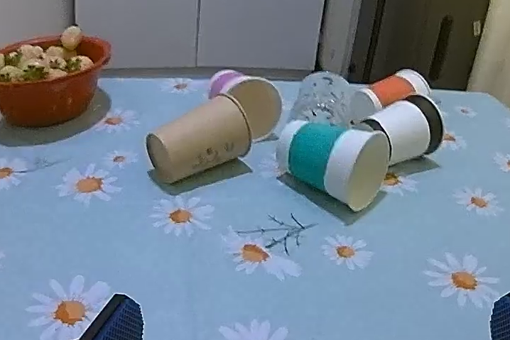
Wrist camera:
**If the robot picked up the teal-banded cup seen at (343, 161), which way would it have to carry it in the image to reach the orange bowl seen at (35, 103), down or up?**
Up.

**Given the orange bowl seen at (35, 103), is the teal-banded cup seen at (343, 161) left or right of it in the image?**
Right.

**Which way, left or right, should the brown paper cup seen at (212, 133) be dragged across the image to reach the teal-banded cup seen at (343, 161)?**
Right.

**Hey, can you tell me if the brown paper cup seen at (212, 133) is narrower than 9 cm?**
Yes.

